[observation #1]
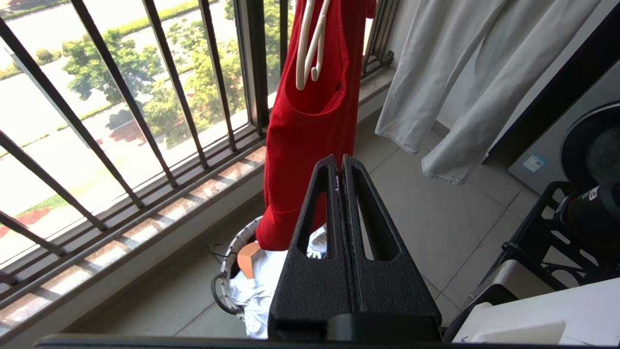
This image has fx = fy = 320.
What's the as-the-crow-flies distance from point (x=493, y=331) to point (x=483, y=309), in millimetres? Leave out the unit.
66
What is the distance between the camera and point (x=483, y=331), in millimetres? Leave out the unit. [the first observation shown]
378
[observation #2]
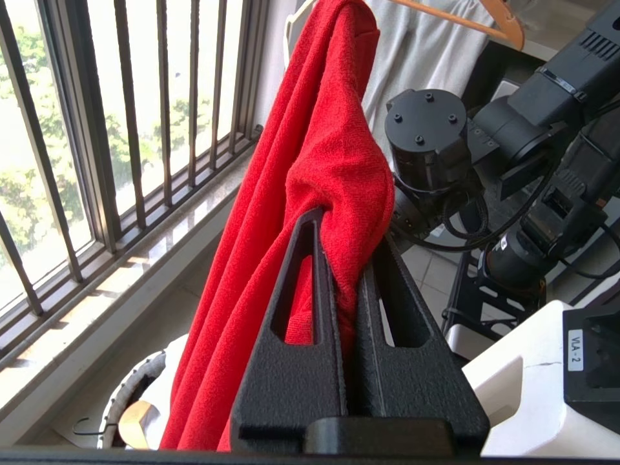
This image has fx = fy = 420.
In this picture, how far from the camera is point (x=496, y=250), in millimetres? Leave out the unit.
669
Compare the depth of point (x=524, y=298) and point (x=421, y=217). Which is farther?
point (x=524, y=298)
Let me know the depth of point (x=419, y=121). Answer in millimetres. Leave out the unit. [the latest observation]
315
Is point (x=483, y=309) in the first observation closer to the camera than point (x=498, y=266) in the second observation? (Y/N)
Y
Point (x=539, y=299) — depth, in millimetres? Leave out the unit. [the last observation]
640
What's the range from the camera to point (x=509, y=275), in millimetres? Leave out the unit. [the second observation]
659
